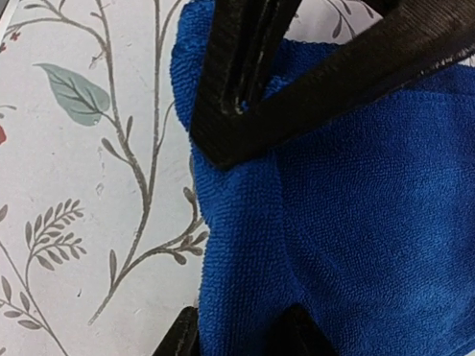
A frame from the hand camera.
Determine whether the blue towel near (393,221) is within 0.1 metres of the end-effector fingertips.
Yep.
